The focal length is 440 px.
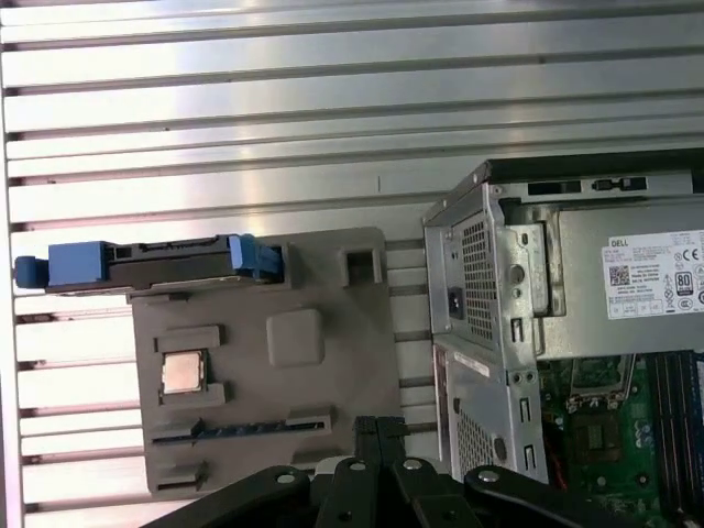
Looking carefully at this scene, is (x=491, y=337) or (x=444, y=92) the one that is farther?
(x=444, y=92)

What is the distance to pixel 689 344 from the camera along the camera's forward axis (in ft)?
0.73

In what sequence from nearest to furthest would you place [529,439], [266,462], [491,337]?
[529,439], [491,337], [266,462]

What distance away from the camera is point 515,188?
0.703ft

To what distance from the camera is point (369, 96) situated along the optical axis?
15.24 inches

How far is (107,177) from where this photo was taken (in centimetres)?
38.2

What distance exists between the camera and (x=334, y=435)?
36.7 cm

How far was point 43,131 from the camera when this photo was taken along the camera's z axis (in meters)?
0.38

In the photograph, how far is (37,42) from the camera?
1.263 ft

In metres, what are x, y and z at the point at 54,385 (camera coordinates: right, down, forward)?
(-0.254, 0.100, 0.371)

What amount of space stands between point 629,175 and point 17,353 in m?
0.47

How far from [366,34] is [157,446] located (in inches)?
15.37

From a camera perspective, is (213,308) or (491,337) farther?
(213,308)

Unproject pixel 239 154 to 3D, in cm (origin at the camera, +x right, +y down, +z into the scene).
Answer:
(-9.7, -10.1, 38.3)

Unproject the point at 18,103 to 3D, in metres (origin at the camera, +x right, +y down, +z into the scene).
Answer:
(-0.292, -0.146, 0.380)

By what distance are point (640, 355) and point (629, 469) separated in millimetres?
95

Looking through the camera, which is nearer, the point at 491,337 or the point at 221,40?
the point at 491,337

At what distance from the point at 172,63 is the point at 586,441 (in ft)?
1.58

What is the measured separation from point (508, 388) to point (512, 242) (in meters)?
0.07

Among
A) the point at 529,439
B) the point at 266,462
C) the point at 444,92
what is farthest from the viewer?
the point at 444,92

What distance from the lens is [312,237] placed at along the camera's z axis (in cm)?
37.5

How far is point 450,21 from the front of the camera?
39.2 cm

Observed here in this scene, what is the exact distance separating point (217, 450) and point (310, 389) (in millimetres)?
92
